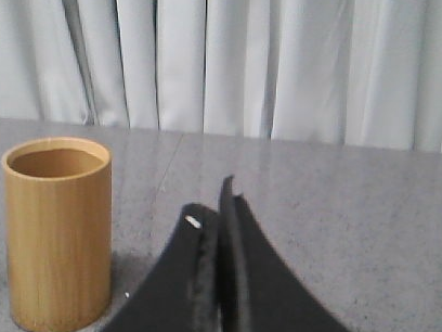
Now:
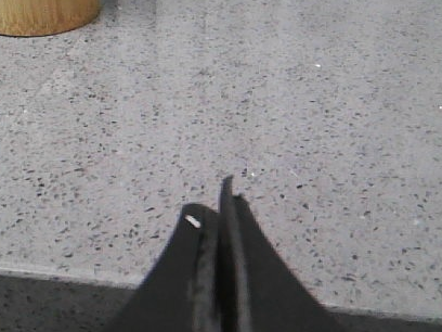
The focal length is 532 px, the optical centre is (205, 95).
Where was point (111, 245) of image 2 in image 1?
out of view
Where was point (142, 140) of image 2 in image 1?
out of view
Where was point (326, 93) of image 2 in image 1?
out of view
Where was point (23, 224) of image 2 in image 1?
out of view
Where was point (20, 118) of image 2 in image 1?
out of view
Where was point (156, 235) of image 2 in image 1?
out of view
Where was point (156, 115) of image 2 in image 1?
out of view
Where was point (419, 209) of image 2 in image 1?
out of view
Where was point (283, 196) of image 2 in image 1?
out of view
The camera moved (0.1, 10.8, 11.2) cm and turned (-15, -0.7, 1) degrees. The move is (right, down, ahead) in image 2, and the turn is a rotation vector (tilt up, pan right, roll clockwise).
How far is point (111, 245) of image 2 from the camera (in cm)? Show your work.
Match in image 1: out of view, so can't triangulate
Estimated depth ≈ 19.1 cm
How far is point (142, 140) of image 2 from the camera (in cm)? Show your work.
Match in image 1: out of view, so can't triangulate
Estimated depth ≈ 24.6 cm
